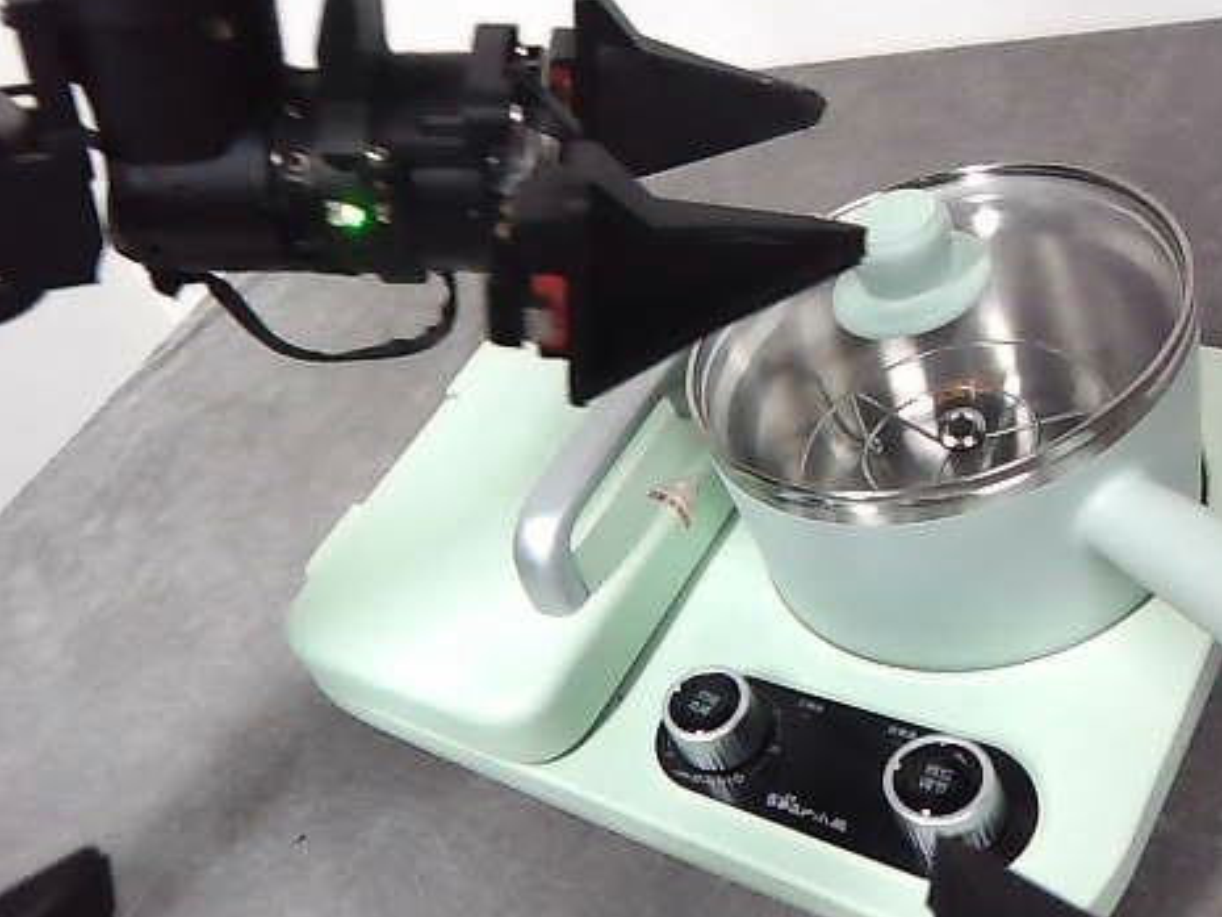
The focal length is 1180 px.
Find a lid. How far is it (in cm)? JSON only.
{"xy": [1010, 327], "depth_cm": 38.5}
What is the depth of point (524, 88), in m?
0.319
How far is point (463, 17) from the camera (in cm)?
95.0
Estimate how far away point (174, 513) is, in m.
0.803
